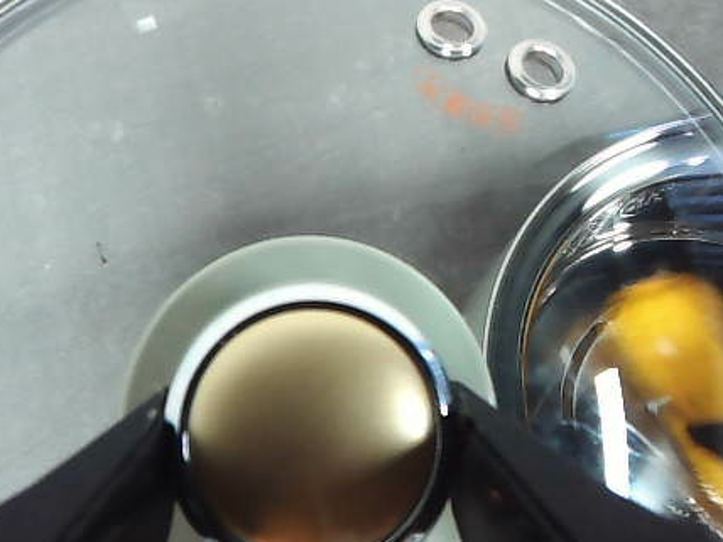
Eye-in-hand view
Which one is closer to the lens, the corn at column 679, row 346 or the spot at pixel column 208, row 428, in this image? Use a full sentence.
Weighing the corn at column 679, row 346 against the spot at pixel column 208, row 428 for camera distance, the nearer is the spot at pixel column 208, row 428.
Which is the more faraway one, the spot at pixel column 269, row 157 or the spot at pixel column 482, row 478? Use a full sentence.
Between the spot at pixel column 482, row 478 and the spot at pixel column 269, row 157, the one that lies farther from the camera is the spot at pixel column 269, row 157.
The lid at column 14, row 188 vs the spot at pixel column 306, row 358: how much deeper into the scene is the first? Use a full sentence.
Measured from the camera, the lid at column 14, row 188 sits behind the spot at pixel column 306, row 358 by 38 centimeters.
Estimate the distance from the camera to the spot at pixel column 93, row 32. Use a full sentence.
The camera's distance to the spot at pixel column 93, row 32 comes out to 53 centimeters.
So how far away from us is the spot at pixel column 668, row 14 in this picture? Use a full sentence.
As far as I can tell, the spot at pixel column 668, row 14 is 53 centimeters from the camera.
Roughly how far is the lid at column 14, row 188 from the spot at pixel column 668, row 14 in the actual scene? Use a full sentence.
A straight line from the lid at column 14, row 188 to the spot at pixel column 668, row 14 would be 45 centimeters long.
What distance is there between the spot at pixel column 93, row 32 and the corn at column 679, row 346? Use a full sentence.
As the crow flies, the spot at pixel column 93, row 32 to the corn at column 679, row 346 is 43 centimeters.
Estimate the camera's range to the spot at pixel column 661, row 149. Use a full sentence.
As far as I can tell, the spot at pixel column 661, row 149 is 35 centimeters from the camera.
